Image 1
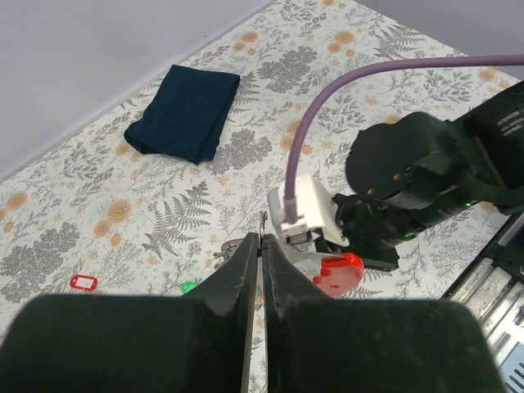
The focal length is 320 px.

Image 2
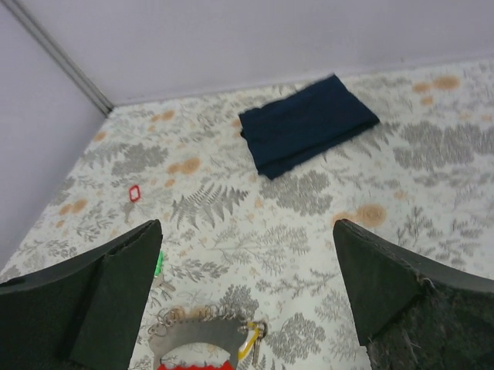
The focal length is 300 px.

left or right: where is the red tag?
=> Left
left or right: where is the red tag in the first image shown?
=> Left
